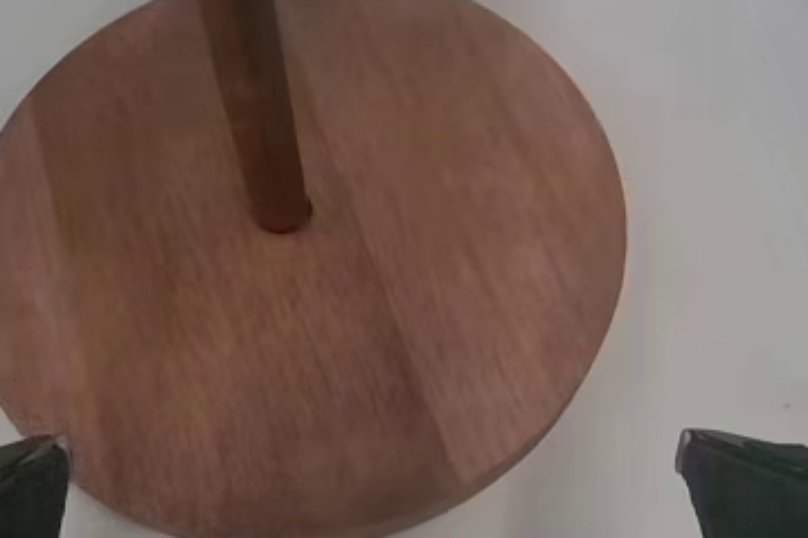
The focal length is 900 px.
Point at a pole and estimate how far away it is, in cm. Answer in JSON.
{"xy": [237, 21], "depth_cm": 13.3}
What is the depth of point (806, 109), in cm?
19.7
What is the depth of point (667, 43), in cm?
20.8
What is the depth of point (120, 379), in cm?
17.7
